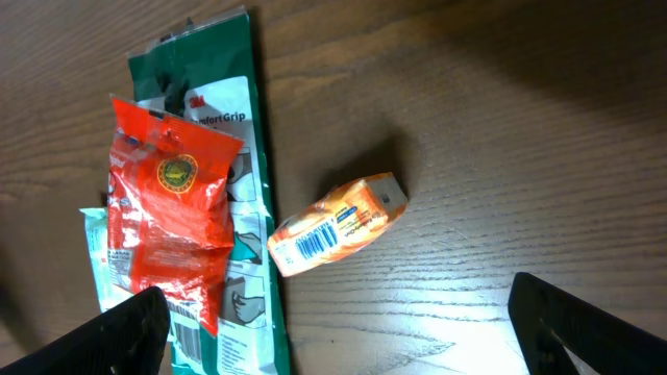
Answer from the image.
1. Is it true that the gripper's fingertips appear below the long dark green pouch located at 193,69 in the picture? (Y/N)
Y
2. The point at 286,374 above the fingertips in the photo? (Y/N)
N
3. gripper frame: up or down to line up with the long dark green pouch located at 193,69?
up
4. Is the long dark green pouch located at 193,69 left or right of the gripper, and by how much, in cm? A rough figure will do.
left: 10 cm
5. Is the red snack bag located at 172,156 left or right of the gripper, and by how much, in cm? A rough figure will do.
left: 11 cm
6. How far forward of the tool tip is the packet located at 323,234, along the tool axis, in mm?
79 mm
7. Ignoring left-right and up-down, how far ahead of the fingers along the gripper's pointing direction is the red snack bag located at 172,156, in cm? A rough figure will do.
14 cm
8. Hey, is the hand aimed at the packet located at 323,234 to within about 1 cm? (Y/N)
N
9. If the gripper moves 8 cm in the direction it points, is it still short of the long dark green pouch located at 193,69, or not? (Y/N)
Y
